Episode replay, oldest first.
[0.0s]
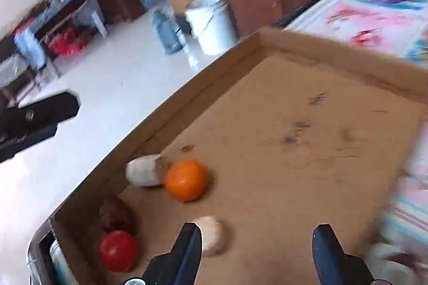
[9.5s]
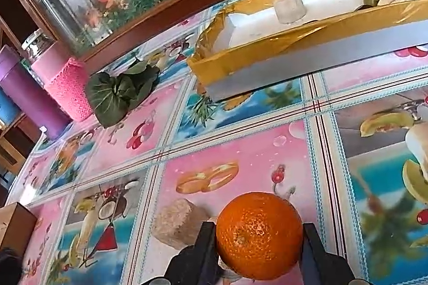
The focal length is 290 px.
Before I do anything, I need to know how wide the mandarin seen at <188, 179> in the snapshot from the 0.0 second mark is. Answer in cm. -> about 3.5 cm
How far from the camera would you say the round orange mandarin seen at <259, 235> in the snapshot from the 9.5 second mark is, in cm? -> about 10.2 cm
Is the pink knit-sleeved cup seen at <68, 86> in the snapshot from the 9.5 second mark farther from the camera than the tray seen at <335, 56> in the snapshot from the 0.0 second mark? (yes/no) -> yes
